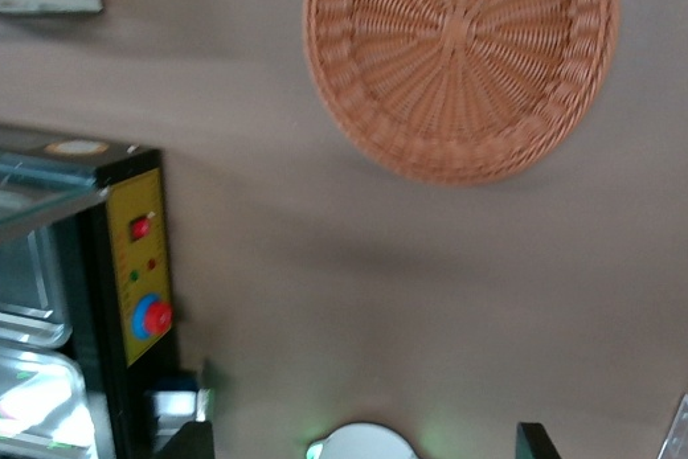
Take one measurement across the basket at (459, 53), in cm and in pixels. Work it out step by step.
Actual span ≈ 28.6 cm
Edge pixels: (308, 62), (609, 62)
Span in pixels = 609 - 308 = 301 px
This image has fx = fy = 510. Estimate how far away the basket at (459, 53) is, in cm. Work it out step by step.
Distance = focal length * actual span / span in pixels = 510 * 28.6 / 301 = 48.5 cm
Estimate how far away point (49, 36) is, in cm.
59.5
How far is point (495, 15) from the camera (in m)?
0.508
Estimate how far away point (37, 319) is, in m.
0.644
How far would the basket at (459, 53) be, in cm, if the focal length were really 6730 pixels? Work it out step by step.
Distance = focal length * actual span / span in pixels = 6730 * 28.6 / 301 = 639.5 cm
